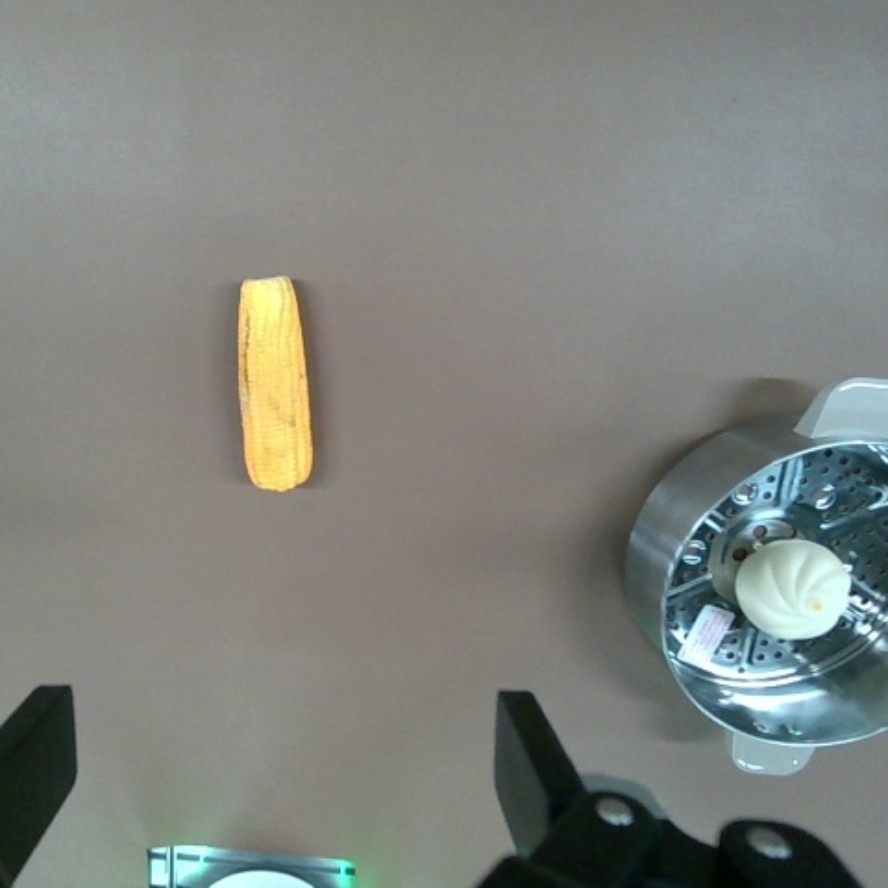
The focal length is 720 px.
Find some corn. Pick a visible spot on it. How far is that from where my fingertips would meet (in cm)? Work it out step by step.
Where the fingertips would meet: pixel (292, 707), depth ≈ 16.4 cm
Corn: pixel (274, 389), depth ≈ 49.6 cm
Forward = object depth − fingertip depth = 49.6 − 16.4 = 33.2 cm
Right of the fingertips ≈ -3.4 cm
Down from the fingertips ≈ -9.9 cm
Distance = √(forward² + right² + down²) = √(33.2² + (-3.4)² + (-9.9)²) = 34.8 cm
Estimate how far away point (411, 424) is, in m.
0.553
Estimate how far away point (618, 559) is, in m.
0.578
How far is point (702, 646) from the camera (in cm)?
58.0
